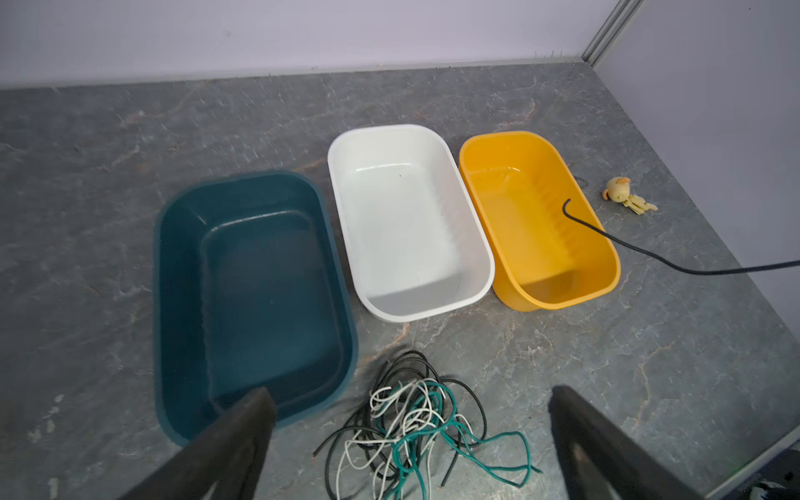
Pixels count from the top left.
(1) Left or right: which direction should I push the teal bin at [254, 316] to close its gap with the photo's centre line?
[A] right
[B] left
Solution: A
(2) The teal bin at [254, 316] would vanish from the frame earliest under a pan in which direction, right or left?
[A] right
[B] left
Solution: A
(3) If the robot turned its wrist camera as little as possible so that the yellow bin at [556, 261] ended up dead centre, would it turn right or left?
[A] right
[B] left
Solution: A
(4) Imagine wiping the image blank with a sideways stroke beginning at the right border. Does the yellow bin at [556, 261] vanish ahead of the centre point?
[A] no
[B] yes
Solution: B
